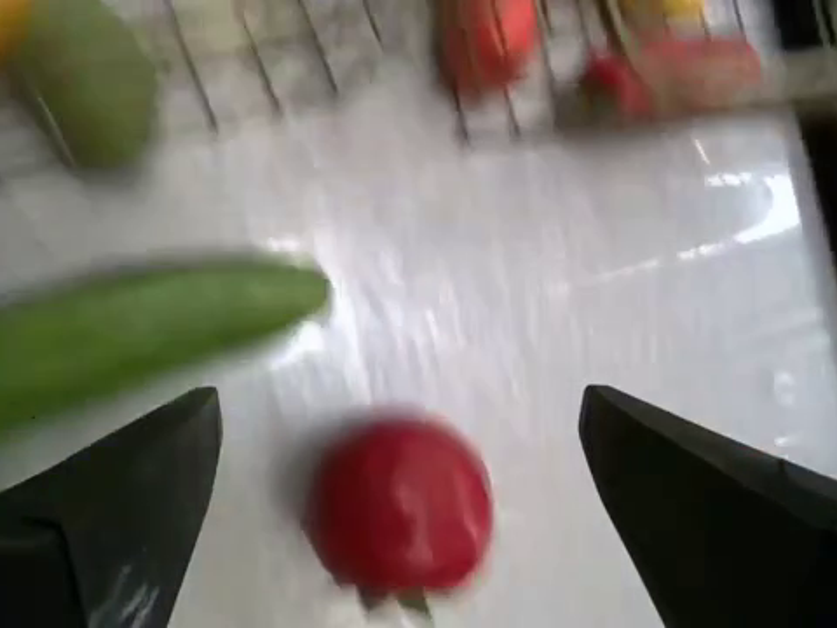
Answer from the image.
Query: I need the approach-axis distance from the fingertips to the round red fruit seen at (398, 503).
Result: 5.9 cm
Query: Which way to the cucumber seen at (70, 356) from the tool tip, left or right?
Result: Left
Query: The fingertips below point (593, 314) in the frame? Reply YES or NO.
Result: YES
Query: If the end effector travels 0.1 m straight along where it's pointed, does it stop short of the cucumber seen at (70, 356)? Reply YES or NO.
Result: NO
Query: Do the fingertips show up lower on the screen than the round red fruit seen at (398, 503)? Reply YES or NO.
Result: NO
